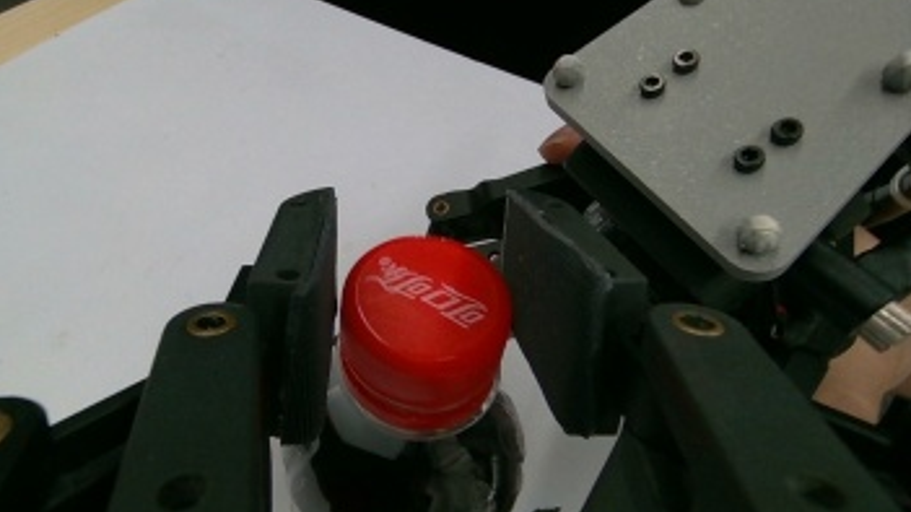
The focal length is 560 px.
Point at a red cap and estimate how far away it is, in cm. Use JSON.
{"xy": [424, 315], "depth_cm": 9.6}
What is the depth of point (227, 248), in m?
0.338
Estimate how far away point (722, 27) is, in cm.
11.6
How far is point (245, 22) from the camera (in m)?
0.507
